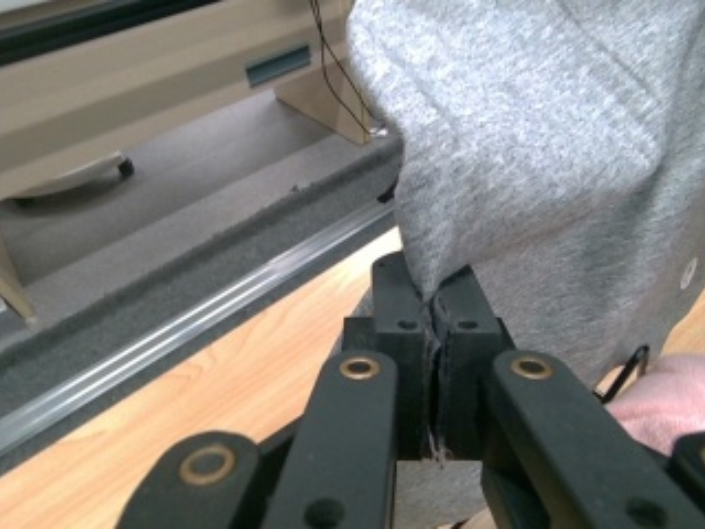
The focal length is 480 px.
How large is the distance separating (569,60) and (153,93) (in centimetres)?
125.4

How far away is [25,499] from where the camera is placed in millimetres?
337

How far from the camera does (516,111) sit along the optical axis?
0.109 metres

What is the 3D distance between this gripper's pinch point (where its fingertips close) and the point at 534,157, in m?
0.042

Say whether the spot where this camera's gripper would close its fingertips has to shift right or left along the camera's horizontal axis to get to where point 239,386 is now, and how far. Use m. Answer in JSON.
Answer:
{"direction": "left", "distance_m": 0.104}

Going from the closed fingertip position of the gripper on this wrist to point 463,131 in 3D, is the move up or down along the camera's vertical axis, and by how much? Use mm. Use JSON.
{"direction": "up", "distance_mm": 34}

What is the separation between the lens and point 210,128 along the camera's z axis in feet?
6.176

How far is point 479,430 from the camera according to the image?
8.1 cm

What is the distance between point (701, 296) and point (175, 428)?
44.7 centimetres

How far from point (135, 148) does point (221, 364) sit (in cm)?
166.9

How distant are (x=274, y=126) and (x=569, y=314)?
1.825m

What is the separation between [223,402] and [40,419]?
0.923 m

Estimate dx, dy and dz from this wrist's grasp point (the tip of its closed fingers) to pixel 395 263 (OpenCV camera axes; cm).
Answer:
(-0.3, -0.8, 0.6)

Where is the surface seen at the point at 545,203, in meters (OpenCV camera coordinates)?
(0.045, -0.014, 0.110)

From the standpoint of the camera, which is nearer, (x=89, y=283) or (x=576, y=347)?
(x=576, y=347)

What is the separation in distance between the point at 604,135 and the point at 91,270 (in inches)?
58.69

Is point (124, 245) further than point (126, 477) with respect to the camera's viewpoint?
Yes

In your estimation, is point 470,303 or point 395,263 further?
point 395,263

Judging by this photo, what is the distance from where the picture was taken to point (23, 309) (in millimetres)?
1238

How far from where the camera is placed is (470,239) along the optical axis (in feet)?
0.343

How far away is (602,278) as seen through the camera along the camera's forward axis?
15.5cm

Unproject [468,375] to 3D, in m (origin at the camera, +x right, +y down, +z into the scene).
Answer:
(0.020, 0.019, 0.081)

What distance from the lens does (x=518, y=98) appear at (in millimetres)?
113

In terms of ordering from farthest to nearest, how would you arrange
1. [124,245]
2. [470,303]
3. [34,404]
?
[124,245], [34,404], [470,303]

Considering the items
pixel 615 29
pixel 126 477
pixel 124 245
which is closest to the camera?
pixel 615 29

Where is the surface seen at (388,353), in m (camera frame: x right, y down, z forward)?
(0.006, 0.015, 0.082)

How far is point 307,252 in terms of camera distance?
1.351 metres
